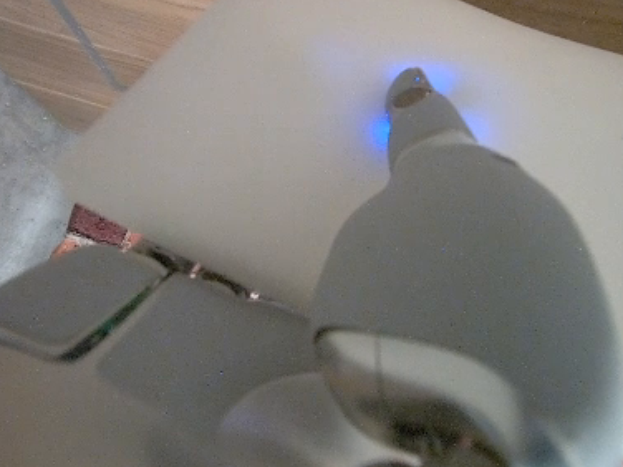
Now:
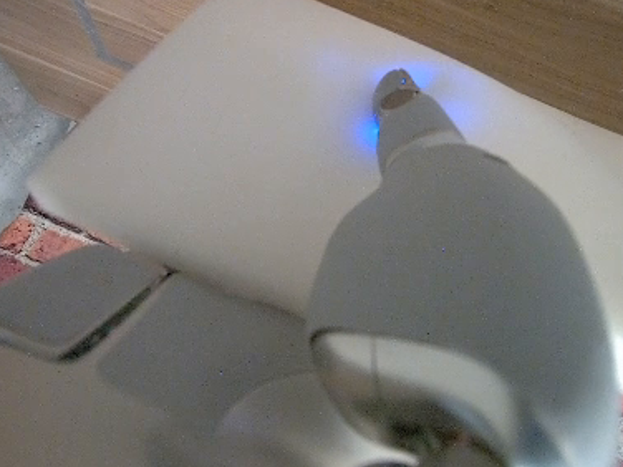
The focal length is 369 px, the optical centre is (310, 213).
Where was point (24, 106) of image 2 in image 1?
[54, 133]
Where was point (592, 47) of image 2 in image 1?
[609, 46]
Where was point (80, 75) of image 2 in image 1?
[99, 103]
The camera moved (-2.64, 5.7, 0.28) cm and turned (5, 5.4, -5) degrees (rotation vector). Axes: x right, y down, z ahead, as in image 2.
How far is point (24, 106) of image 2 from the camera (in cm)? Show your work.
In image 1: (54, 133)
Lens distortion: small, but non-square pixels can throw off triangulation
Depth by eye ≈ 72.8 cm
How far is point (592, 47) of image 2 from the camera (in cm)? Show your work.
In image 1: (609, 46)
Lens distortion: small, but non-square pixels can throw off triangulation
Depth by eye ≈ 31.3 cm
